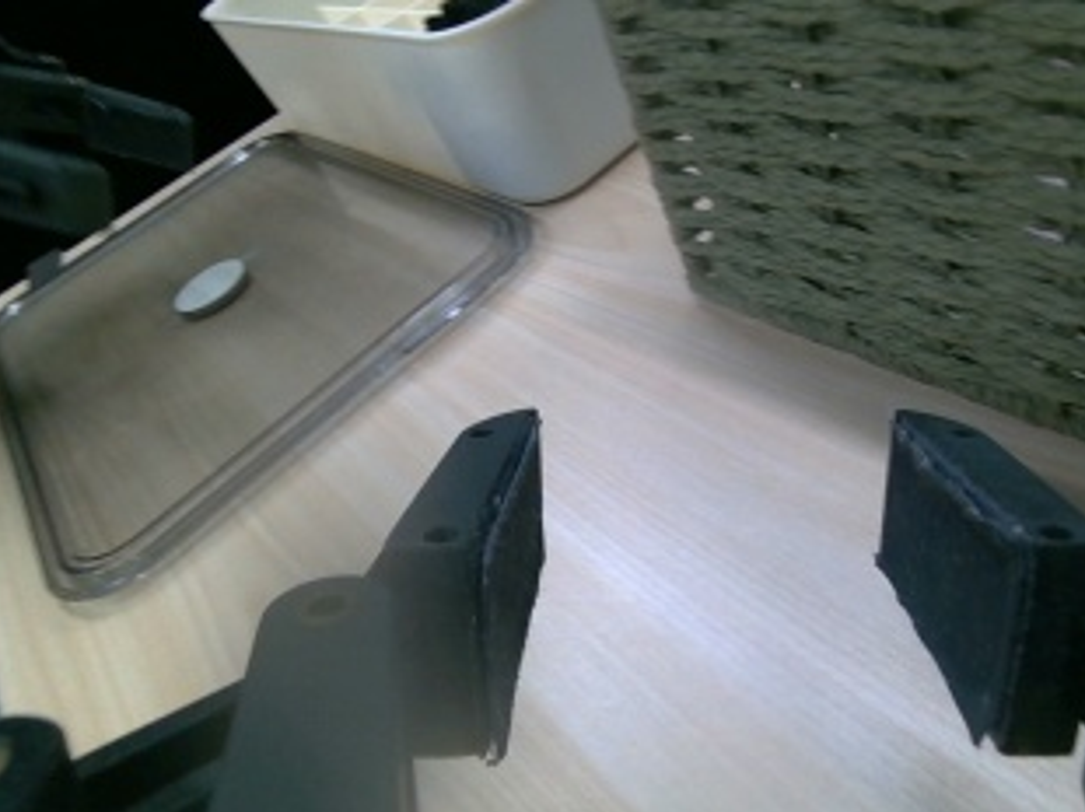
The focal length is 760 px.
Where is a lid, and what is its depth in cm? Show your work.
Location: (180, 358)
Opposite edges: (23, 487), (403, 172)
Span in pixels = sqrt((403 - 23)^2 + (487 - 172)^2) = 494 px
True span ≈ 20.4 cm
Distance from the camera = focal length * true span / span in pixels = 760 * 20.4 / 494 = 31.4 cm
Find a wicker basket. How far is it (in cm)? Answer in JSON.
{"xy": [1023, 194], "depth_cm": 13.6}
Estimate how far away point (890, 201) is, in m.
0.161
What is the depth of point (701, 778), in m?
0.147
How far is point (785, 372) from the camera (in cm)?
20.9
